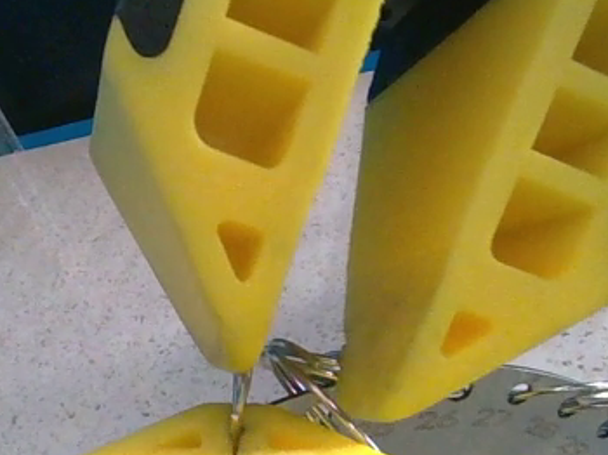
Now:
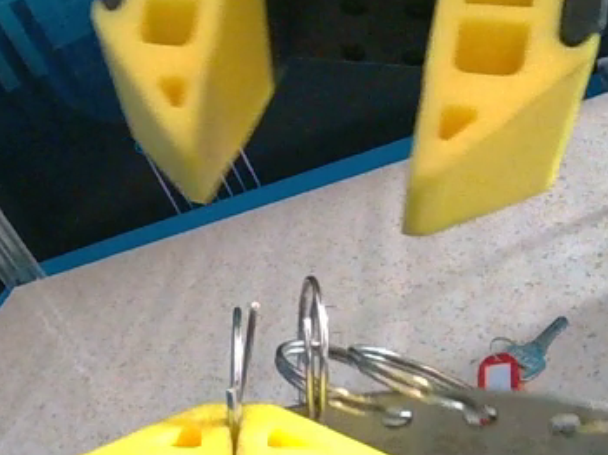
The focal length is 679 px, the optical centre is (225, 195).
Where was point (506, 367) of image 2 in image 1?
hidden
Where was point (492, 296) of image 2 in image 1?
hidden
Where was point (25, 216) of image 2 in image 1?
[6, 86]
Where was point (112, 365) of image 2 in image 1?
[84, 239]
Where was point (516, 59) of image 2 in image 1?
moved
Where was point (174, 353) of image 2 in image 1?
hidden
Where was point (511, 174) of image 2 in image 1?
moved
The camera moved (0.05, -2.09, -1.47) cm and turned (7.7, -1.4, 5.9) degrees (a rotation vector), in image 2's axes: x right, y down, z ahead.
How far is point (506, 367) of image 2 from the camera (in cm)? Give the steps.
In image 1: hidden, so can't triangulate
Depth ≈ 38.0 cm
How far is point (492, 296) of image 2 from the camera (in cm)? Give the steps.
In image 1: hidden, so can't triangulate
Depth ≈ 43.7 cm
